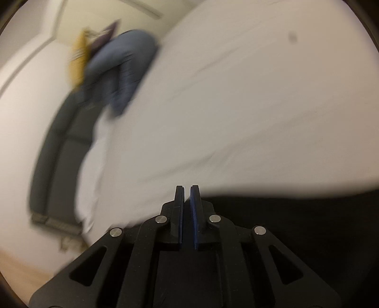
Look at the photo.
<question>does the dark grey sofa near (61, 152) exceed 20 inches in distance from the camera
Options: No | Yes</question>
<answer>Yes</answer>
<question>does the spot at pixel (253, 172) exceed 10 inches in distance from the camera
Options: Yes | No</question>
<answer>No</answer>
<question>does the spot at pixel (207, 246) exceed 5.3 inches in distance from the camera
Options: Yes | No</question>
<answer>No</answer>
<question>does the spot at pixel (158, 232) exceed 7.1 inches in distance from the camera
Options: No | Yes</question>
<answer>No</answer>
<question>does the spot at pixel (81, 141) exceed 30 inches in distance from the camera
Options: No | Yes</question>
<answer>Yes</answer>
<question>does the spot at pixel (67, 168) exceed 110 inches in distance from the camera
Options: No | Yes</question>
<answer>No</answer>
